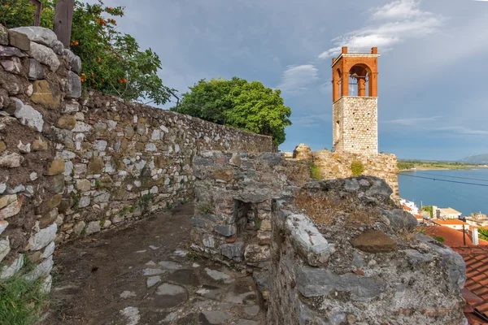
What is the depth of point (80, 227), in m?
3.645
